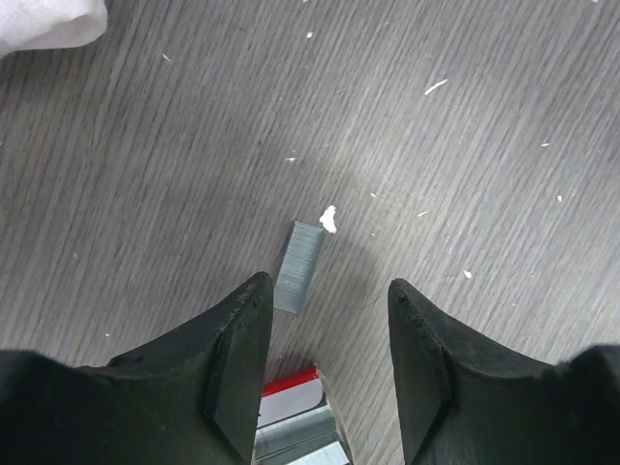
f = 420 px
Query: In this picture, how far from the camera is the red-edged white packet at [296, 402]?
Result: Its depth is about 16.7 centimetres.
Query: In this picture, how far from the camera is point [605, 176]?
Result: Its depth is about 16.8 centimetres.
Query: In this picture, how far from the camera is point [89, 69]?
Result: Its depth is about 14.8 centimetres.
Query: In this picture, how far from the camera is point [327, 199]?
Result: Its depth is about 16.2 centimetres.
